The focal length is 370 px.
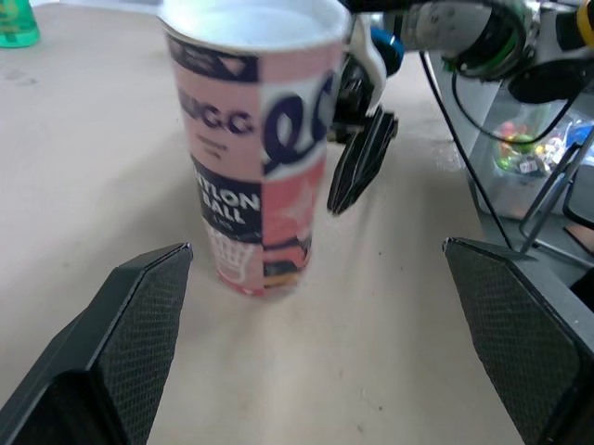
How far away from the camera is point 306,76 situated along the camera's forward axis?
0.426 feet

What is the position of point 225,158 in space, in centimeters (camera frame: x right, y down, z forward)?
(-3.0, -2.6, 14.7)

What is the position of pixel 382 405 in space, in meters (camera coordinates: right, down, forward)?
(0.040, 0.088, 0.173)

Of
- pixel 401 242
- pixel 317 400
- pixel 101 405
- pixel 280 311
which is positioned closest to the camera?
pixel 101 405

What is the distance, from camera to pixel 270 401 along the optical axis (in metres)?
0.170

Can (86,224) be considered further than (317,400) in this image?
Yes

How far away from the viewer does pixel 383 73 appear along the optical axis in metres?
0.252

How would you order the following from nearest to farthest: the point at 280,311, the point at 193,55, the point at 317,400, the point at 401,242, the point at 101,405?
the point at 101,405
the point at 193,55
the point at 317,400
the point at 280,311
the point at 401,242

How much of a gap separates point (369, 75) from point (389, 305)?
0.154 m

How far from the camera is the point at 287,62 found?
122 mm

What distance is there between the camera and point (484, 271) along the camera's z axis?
0.083 m

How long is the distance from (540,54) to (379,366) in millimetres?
311

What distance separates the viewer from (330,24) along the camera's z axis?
5.53 inches

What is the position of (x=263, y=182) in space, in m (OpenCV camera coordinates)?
(-0.015, -0.017, 0.155)

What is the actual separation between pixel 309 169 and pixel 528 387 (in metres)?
0.116

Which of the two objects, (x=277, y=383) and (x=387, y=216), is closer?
(x=277, y=383)

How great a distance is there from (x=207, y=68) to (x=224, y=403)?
0.143 m

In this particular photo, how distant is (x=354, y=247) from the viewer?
25.3cm

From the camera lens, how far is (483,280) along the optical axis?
3.29 inches

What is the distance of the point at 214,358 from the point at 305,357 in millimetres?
46

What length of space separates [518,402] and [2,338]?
0.225 m

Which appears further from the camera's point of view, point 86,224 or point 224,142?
point 86,224

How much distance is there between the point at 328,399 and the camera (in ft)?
0.567
